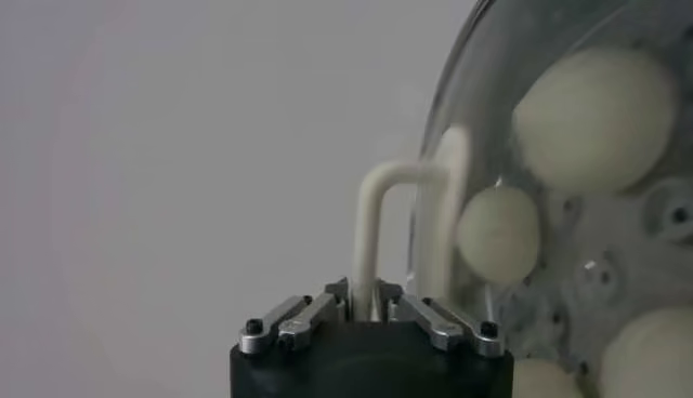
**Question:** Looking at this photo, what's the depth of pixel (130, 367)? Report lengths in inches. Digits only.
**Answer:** 23.2

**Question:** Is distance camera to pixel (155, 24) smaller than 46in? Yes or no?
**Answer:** Yes

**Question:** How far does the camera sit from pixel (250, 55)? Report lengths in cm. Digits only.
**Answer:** 48.6

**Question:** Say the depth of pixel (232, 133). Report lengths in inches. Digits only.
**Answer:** 20.0

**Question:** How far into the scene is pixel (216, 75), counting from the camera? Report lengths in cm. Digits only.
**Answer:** 49.5

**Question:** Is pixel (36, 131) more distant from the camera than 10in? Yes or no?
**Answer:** Yes

